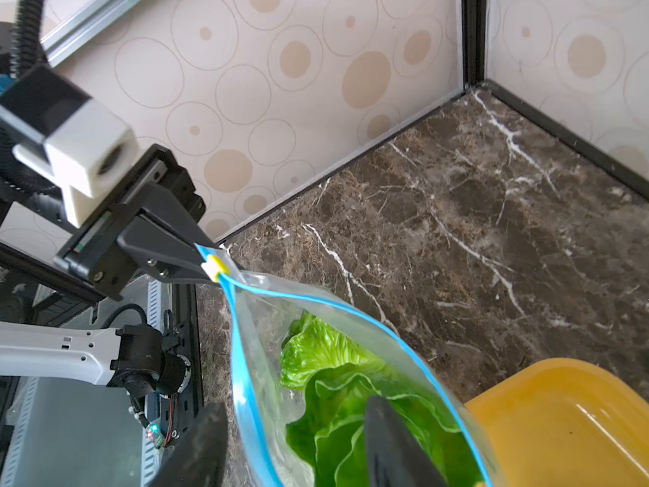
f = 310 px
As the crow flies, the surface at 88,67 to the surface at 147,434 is 577 mm.
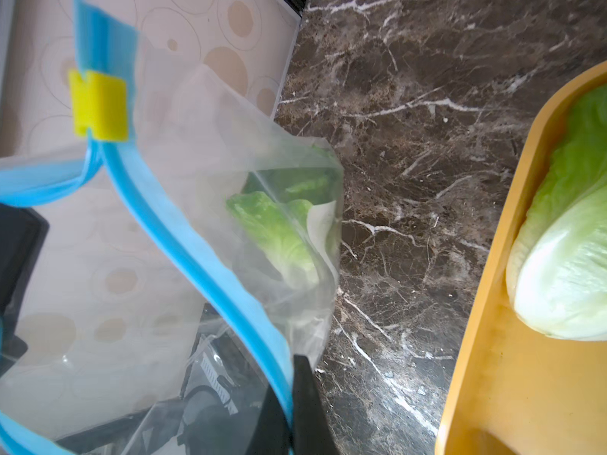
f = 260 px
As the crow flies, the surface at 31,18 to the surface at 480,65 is 600 mm.
